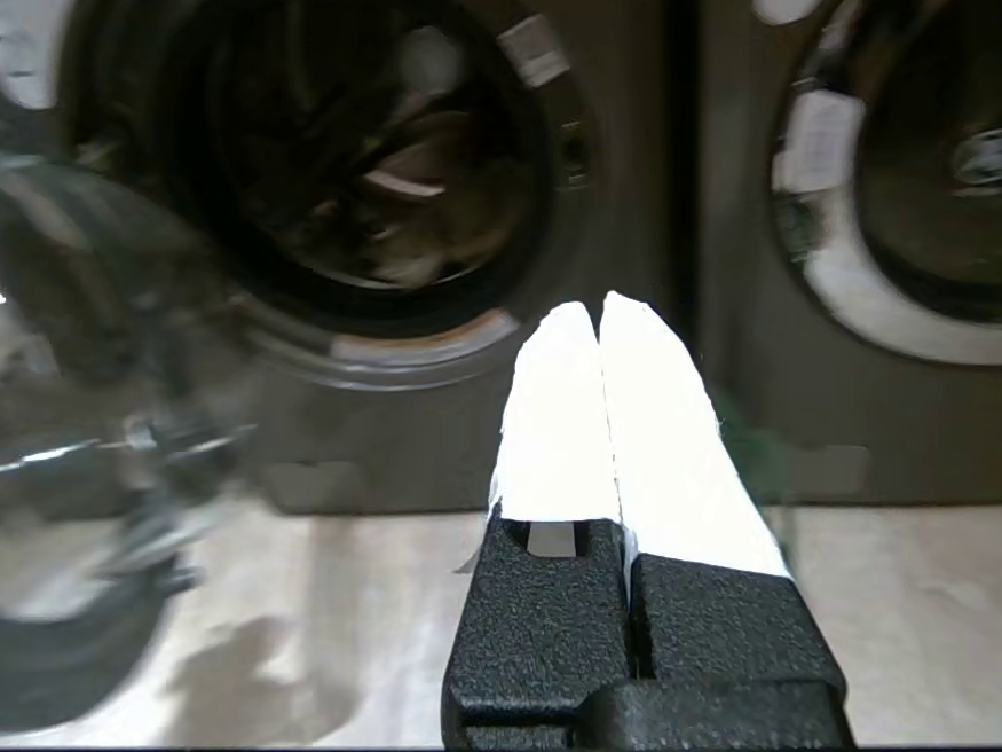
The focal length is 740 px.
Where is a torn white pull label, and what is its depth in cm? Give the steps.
Location: (825, 123)
Opposite edges: (808, 191), (829, 90)
Size in pixels = sqrt((829 - 808)**2 + (191 - 90)**2) = 103 px
Actual size ~ 9.7 cm
Depth = focal length * actual size / size in pixels = 740 * 9.7 / 103 = 69.7 cm
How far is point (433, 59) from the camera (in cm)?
68.9
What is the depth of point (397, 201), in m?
0.80
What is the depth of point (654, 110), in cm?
72.8
